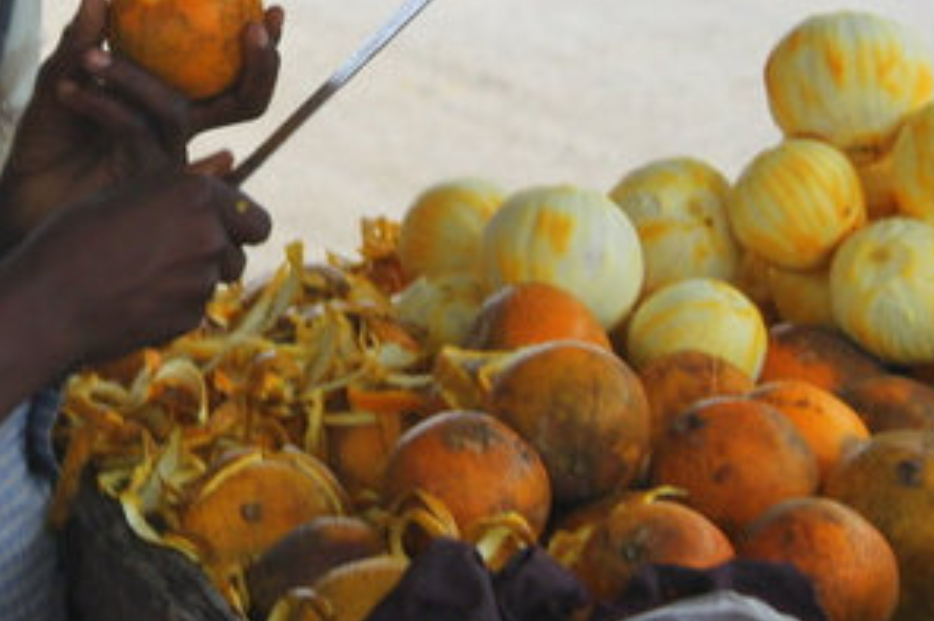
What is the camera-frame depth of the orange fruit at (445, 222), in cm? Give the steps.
Edges: (403, 273), (503, 191)
Physical size parallel to the image plane ≈ 15.1 cm
Size in pixels = √((503 − 403)² + (273 − 191)²) = 129 px
Focal length ≈ 2370 px
Depth = focal length × physical size ÷ size in pixels = 2370 × 15.1 ÷ 129 = 277.4 cm
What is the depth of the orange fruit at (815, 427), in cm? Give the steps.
Edges: (760, 384), (837, 465)
Physical size parallel to the image plane ≈ 11.0 cm
Size in pixels = √((837 − 760)² + (465 − 384)²) = 112 px
Depth = focal length × physical size ÷ size in pixels = 2370 × 11.0 ÷ 112 = 232.8 cm
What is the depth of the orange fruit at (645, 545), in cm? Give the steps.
Edges: (561, 558), (708, 517)
Physical size parallel to the image plane ≈ 13.1 cm
Size in pixels = √((708 − 561)² + (558 − 517)²) = 153 px
Depth = focal length × physical size ÷ size in pixels = 2370 × 13.1 ÷ 153 = 202.9 cm
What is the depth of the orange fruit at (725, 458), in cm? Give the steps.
Edges: (688, 407), (806, 497)
Physical size parallel to the image plane ≈ 13.7 cm
Size in pixels = √((806 − 688)² + (497 − 407)²) = 148 px
Depth = focal length × physical size ÷ size in pixels = 2370 × 13.7 ÷ 148 = 219.4 cm
